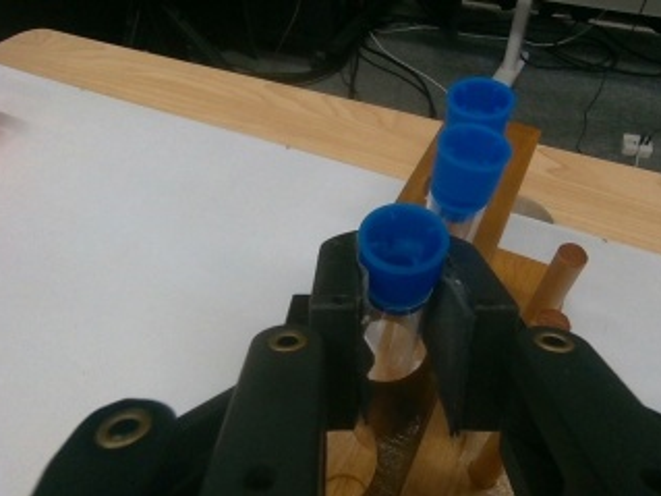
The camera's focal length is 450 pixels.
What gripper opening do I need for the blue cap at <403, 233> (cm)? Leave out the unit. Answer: 1.5
